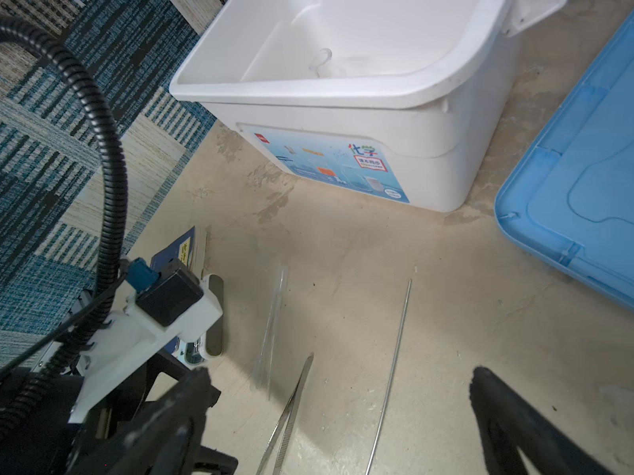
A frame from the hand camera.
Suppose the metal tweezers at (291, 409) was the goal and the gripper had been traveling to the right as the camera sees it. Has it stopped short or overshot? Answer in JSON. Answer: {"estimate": "overshot"}
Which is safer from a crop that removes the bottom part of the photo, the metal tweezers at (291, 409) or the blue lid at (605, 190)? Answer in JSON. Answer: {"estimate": "the blue lid"}
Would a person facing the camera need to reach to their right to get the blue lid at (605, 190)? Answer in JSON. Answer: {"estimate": "no"}
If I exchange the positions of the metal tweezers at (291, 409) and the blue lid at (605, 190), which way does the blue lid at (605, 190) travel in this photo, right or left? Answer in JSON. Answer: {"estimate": "left"}
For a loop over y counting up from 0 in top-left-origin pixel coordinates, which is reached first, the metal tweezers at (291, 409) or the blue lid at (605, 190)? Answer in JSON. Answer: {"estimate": "the blue lid"}
